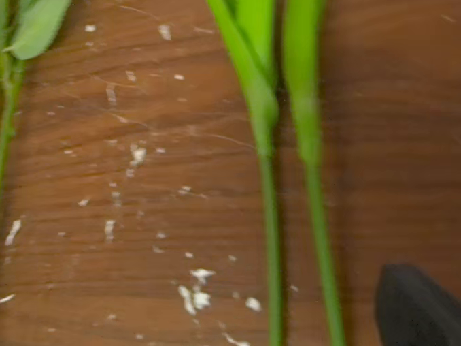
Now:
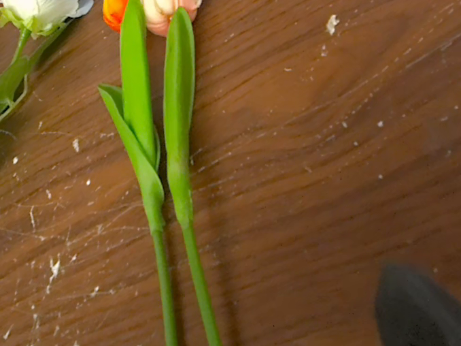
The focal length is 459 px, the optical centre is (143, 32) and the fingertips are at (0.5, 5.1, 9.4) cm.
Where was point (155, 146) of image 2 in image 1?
[273, 65]
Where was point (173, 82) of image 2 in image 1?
[305, 0]
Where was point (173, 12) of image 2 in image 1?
out of view
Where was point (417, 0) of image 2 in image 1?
out of view
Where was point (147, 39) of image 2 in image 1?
out of view
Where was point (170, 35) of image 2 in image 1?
out of view
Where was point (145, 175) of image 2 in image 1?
[258, 94]
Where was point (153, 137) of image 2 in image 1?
[271, 54]
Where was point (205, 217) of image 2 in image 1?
[322, 154]
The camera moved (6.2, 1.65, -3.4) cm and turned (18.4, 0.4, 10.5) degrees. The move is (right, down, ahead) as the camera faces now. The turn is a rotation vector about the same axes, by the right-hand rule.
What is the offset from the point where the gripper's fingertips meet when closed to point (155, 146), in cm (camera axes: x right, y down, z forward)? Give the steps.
Same point in image 1: (273, 65)
Lens distortion: small
With the camera's turn undone = (273, 65) rotated by (-18.4, -0.4, -10.5) degrees = (297, 194)
Disparity in x = 297 - 155 = 142 px
Pixels from centre = 297 - 143 = 154 px
Depth = (focal length * move right - pixels from centre * move ahead) / disparity = (459 * 6.2 - 154 * (-3.4)) / 142 = (2845.8 - (-523.6)) / 142 = 3369.4 / 142 = 23.7 cm
Right of the camera ≈ 0.6 cm
Down from the camera ≈ 5.5 cm
Offset = (right, down, depth) - fingertips = (0.6, 5.5, 23.7) - (0.5, 5.1, 9.4) = (0.1, 0.4, 14.3) cm
Between the fingers? no
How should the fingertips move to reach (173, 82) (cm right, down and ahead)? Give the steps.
Same point in image 1: (305, 0)
Lens distortion: small
With the camera's turn undone = (305, 0) rotated by (-18.4, -0.4, -10.5) degrees = (310, 119)
Disparity in x = 310 - 173 = 137 px
Pixels from centre = 310 - 143 = 167 px
Depth = (focal length * move right - pixels from centre * move ahead) / disparity = (459 * 6.2 - 167 * (-3.4)) / 137 = (2845.8 - (-567.8)) / 137 = 3413.6 / 137 = 24.9 cm
Right of the camera ≈ 1.6 cm
Down from the camera ≈ 2.5 cm
Offset = (right, down, depth) - fingertips = (1.6, 2.5, 24.9) - (0.5, 5.1, 9.4) = (1.1, -2.6, 15.5) cm
Between the fingers? no
